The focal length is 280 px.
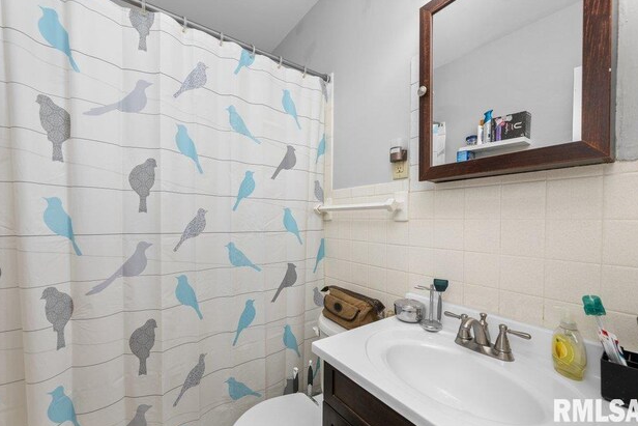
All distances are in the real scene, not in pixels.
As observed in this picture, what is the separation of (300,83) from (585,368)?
5.06 feet

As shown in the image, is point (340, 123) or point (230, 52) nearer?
point (230, 52)

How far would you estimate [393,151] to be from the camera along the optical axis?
1139 millimetres

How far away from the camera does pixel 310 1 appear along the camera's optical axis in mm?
1648

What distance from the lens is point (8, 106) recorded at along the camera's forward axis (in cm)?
87

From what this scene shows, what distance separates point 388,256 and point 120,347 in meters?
1.11

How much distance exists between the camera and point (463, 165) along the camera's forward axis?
0.88m

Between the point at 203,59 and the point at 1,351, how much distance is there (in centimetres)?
127

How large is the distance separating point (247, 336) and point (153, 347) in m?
0.39

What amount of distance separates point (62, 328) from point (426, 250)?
1.31m

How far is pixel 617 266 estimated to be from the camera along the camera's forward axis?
2.13 feet

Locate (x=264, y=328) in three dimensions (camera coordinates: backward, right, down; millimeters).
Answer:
(-1396, -273, 578)

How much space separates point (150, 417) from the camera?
1.13 m

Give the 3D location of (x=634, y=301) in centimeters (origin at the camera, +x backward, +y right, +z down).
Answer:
(-63, 72, 20)

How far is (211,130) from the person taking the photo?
1234 millimetres

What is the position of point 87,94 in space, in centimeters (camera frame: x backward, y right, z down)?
(-97, -81, -42)

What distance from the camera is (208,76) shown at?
1219 millimetres

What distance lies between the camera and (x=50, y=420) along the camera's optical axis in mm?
922

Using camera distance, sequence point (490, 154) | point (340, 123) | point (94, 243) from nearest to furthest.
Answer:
point (490, 154) → point (94, 243) → point (340, 123)

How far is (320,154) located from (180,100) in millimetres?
734

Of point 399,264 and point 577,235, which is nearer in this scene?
point 577,235

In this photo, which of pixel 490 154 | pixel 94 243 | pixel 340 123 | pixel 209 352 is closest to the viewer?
pixel 490 154

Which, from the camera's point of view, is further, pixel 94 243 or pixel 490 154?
pixel 94 243
